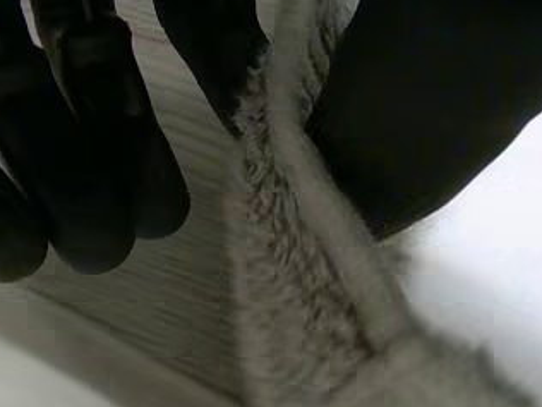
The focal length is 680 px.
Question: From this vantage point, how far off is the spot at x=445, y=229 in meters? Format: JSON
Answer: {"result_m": 0.193}

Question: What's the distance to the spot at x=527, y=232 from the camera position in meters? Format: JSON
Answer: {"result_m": 0.191}

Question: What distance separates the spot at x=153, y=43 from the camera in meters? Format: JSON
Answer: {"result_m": 0.226}

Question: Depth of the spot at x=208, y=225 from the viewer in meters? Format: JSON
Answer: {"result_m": 0.205}

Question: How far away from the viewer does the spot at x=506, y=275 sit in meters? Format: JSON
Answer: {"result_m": 0.188}

